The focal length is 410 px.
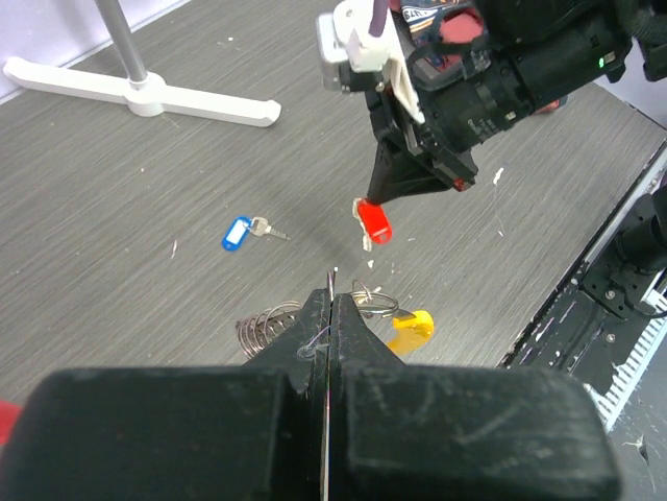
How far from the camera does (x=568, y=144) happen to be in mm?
614

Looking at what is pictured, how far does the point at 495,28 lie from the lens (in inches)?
8.63

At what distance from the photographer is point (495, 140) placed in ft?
1.977

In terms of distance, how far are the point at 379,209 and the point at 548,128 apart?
399mm

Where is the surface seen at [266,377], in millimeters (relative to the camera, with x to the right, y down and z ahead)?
(-7, 12, 40)

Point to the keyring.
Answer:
(368, 304)

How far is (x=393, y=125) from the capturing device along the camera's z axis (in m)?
0.262

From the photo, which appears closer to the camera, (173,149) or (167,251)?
(167,251)

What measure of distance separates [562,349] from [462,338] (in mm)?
126

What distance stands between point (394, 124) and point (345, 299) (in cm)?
16.7

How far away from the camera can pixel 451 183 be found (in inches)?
12.36

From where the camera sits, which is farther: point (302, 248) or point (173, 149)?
point (173, 149)

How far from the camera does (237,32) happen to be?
635 mm

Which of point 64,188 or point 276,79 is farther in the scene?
point 276,79

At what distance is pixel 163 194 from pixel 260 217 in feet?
0.420

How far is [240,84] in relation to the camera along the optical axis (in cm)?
59.8

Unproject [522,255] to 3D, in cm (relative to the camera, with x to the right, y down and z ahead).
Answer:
(24.9, 0.4, 53.5)

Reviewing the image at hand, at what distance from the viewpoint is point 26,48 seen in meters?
0.549
